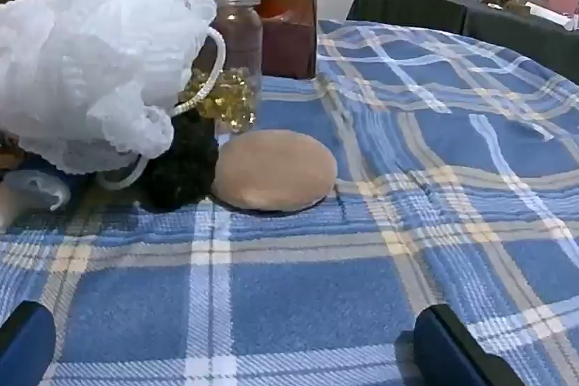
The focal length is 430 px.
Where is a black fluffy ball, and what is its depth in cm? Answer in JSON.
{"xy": [184, 158], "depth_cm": 15.7}
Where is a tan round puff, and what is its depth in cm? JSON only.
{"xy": [275, 170], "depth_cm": 17.0}
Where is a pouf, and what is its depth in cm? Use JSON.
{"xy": [85, 63], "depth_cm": 11.7}
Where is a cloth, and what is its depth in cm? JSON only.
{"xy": [515, 190], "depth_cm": 17.6}
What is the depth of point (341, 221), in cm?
15.6
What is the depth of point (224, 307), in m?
0.119
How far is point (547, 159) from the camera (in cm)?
19.9
